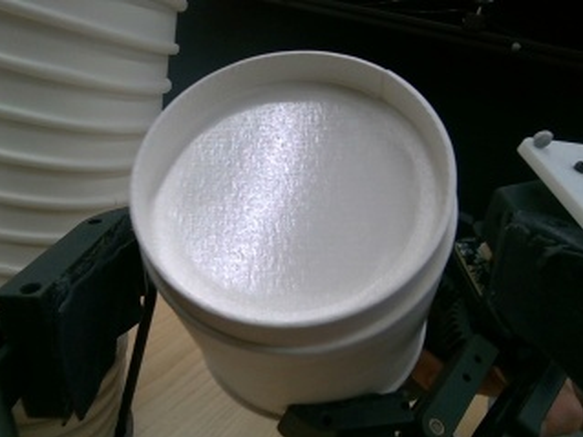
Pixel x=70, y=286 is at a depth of 7.0 centimetres.
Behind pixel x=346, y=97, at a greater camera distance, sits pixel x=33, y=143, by 3.6 centimetres.
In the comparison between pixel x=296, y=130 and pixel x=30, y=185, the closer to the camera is pixel x=296, y=130.
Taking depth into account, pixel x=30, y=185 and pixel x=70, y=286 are 8.0 centimetres apart.
